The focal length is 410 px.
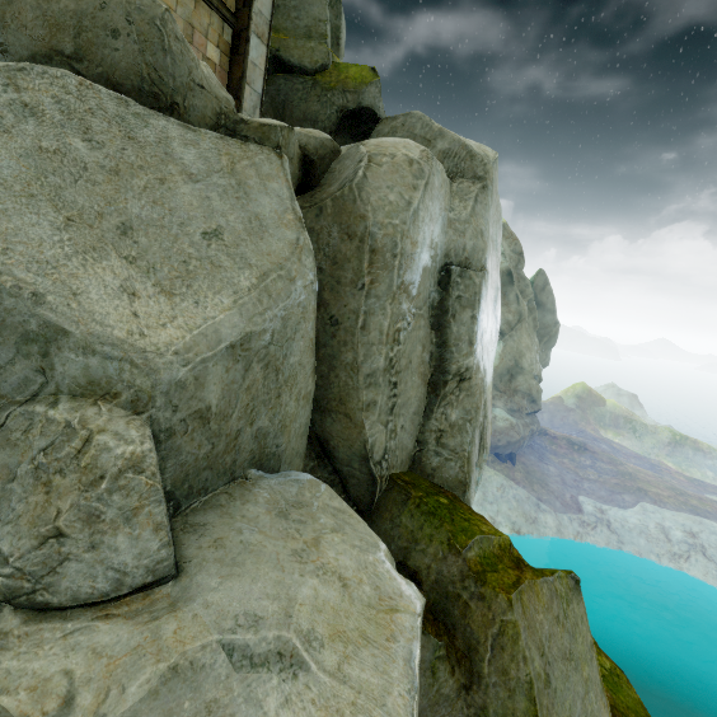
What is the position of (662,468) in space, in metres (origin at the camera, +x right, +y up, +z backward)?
(42.98, -15.46, -59.78)

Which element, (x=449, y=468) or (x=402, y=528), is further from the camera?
(x=449, y=468)

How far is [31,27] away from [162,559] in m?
6.18

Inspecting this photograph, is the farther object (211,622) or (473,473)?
(473,473)

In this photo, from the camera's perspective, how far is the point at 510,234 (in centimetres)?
5885

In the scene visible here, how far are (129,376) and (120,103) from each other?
125 inches

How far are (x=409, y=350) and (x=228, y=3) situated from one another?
880cm

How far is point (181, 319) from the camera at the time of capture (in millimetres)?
3965

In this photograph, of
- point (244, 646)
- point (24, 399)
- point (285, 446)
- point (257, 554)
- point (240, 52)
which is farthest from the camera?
point (240, 52)

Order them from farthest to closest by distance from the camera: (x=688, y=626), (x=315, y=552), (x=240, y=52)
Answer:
(x=688, y=626)
(x=240, y=52)
(x=315, y=552)

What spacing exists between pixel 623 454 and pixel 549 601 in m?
65.2

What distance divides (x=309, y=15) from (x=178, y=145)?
11375 mm

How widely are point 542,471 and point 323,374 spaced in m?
47.5

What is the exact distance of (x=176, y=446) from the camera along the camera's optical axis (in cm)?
387

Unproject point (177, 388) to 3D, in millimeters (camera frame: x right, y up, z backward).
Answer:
(-1674, -273, -3698)

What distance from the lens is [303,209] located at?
294 inches

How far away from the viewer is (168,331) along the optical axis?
3792 mm

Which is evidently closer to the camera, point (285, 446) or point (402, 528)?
point (285, 446)

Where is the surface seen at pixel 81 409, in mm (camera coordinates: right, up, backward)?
(-2261, -419, -3248)

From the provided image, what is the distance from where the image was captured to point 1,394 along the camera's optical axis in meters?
3.21

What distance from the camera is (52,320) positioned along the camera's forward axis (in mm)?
3213

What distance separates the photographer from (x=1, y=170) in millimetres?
3369

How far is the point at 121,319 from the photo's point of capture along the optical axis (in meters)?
3.57
